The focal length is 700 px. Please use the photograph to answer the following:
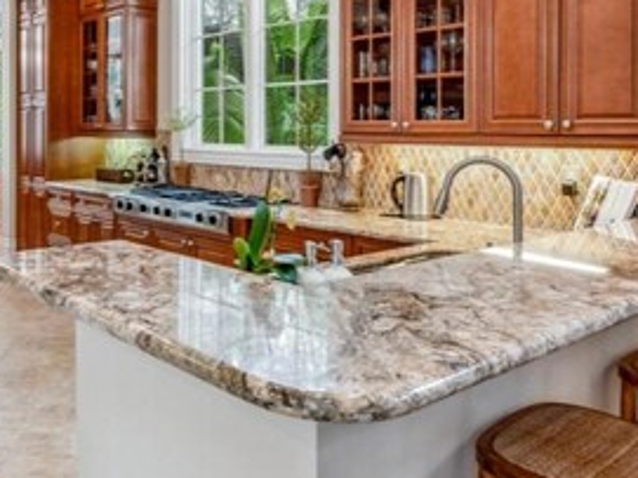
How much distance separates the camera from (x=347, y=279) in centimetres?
175

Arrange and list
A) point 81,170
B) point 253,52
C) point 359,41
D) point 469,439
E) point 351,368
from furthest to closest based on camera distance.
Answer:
point 81,170 > point 253,52 > point 359,41 > point 469,439 > point 351,368

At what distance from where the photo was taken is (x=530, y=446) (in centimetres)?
159

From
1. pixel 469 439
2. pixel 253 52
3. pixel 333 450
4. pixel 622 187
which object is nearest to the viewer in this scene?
pixel 333 450

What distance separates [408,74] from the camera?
3602mm

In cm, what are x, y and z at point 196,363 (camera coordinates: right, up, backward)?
(-20, -19, -113)

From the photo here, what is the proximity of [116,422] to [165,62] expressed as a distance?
14.2 ft

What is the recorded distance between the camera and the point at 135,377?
1.61 metres

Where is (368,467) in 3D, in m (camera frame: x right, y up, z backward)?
(0.07, -0.40, -1.41)

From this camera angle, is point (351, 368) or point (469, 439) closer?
point (351, 368)

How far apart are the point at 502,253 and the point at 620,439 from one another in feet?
2.17

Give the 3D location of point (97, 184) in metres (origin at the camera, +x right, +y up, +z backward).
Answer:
(-1.87, 0.44, -5.67)

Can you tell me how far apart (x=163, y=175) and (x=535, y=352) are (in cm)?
450

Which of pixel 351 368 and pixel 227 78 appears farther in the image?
pixel 227 78

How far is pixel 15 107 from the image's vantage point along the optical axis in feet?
20.4

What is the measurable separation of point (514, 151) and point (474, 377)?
2.69 meters

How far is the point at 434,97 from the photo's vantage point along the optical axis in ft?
11.7

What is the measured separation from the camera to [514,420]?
1.69 meters

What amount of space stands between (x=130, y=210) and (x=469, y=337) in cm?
374

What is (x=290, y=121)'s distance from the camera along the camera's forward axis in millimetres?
4795

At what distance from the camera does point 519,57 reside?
3.24 meters

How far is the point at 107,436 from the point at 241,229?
2309mm

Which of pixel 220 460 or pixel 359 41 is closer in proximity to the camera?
pixel 220 460
